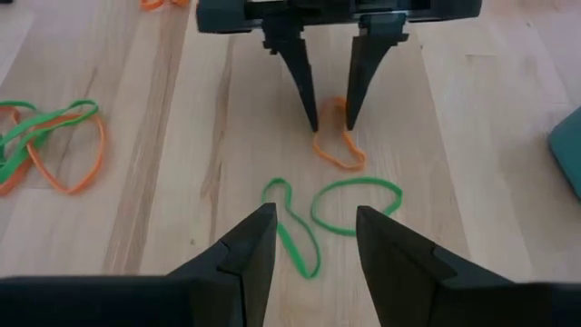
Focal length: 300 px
Q1. Quick one: fingertip distance to the corner teal basket located at (566, 134), in m? Leave out the unit.
A1. 0.255

